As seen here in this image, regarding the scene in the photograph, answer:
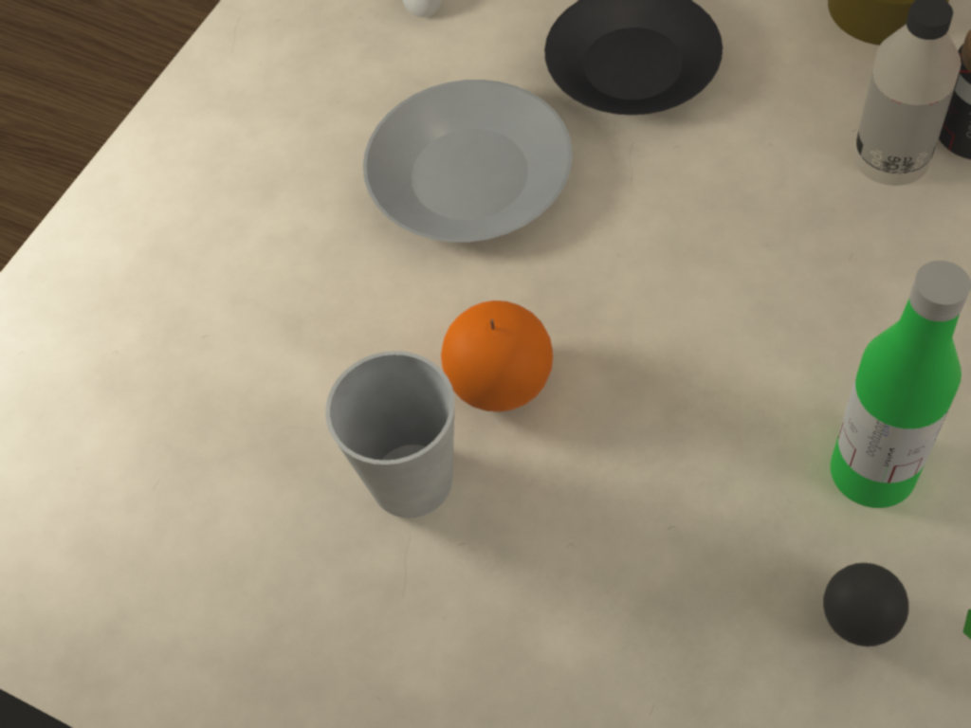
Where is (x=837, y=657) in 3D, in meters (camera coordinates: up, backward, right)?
(-0.192, -0.863, 0.231)

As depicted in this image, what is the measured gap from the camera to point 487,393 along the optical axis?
93.2cm

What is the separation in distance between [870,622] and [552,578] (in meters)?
0.21

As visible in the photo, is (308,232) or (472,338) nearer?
(472,338)

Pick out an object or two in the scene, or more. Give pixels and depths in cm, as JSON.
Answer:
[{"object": "ball", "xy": [866, 604], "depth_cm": 82.7}]

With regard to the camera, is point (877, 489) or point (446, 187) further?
point (446, 187)

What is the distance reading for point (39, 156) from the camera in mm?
2228

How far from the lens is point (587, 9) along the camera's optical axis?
116.5 centimetres

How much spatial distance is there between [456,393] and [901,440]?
309 millimetres

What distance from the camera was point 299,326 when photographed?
103.5 centimetres

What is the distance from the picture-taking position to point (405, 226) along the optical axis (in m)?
1.05

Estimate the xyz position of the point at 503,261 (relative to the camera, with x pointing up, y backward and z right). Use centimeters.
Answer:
(8.2, -105.2, 1.5)

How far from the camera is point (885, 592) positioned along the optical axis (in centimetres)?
82.9

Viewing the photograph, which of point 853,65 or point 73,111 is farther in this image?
point 73,111

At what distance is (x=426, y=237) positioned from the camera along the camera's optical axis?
1.04 m

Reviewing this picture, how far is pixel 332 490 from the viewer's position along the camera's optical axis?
958 millimetres

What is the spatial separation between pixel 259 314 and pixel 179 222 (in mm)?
123

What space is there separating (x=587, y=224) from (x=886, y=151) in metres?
0.24
